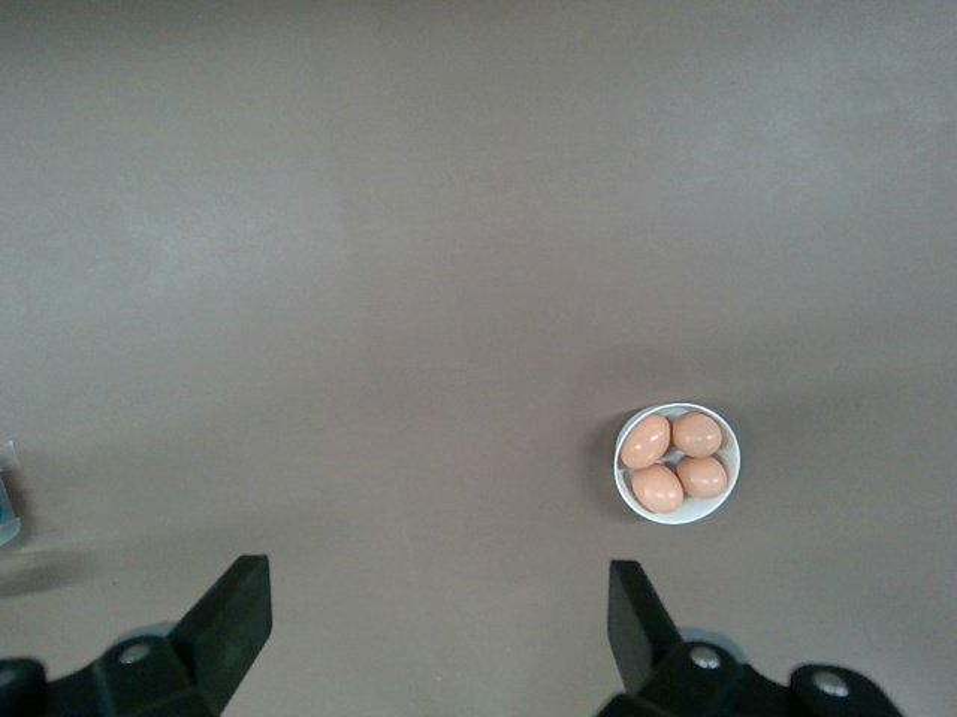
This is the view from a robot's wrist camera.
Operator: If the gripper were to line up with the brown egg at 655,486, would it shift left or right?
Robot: right
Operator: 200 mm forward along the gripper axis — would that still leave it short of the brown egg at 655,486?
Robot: yes
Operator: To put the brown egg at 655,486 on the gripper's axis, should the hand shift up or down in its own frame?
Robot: down
